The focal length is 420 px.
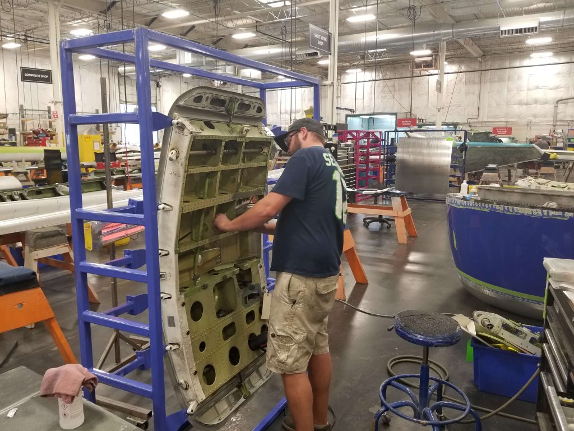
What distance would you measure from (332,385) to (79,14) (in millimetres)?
16237

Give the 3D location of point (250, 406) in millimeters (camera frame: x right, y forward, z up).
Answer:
(-245, 2826, -1272)

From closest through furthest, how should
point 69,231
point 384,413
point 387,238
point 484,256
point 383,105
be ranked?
point 384,413, point 484,256, point 69,231, point 387,238, point 383,105

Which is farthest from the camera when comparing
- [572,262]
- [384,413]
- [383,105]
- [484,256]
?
[383,105]

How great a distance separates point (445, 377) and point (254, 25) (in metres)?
15.1

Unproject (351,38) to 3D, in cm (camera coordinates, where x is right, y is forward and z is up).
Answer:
(204, 1345, 563)

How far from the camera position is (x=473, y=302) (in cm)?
464

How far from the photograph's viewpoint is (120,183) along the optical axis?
8906 mm

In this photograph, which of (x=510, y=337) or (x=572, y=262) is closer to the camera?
(x=572, y=262)

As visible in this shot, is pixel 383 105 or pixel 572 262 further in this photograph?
pixel 383 105

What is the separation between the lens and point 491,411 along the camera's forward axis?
2750mm

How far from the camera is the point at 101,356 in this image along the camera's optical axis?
10.5 feet

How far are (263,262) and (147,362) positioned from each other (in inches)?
46.7

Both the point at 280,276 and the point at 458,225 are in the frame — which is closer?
the point at 280,276

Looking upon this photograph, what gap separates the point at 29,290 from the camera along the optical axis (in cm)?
289

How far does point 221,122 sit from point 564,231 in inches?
121

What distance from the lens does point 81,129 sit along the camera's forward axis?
1706cm

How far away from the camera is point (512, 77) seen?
1880 centimetres

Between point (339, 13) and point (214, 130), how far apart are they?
13969 millimetres

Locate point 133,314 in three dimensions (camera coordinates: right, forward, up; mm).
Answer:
(-1034, 2850, -667)

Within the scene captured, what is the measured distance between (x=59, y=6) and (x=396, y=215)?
9.55m

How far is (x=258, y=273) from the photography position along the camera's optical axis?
291 centimetres

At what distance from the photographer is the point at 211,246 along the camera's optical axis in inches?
101
